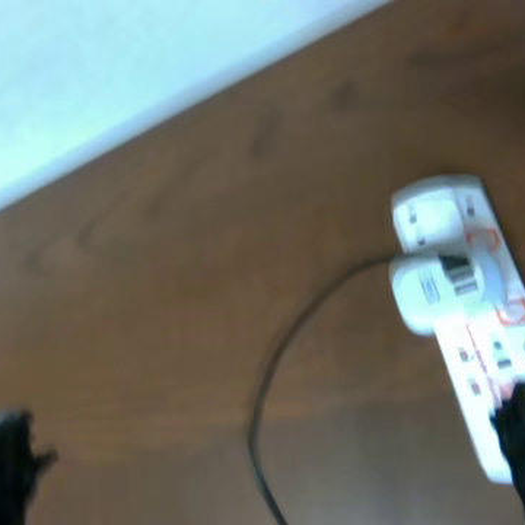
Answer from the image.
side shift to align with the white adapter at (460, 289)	Right by 134 millimeters
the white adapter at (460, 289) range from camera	302 millimeters
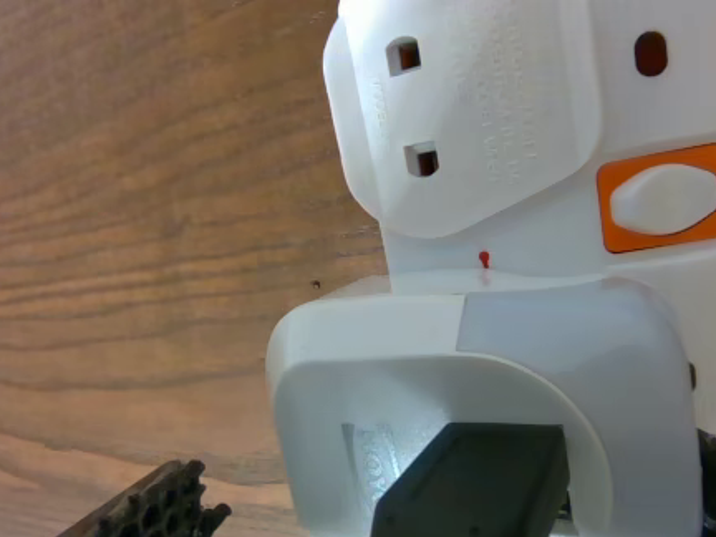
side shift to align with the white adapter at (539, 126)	Right by 21 millimeters
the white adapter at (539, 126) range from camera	89 millimeters
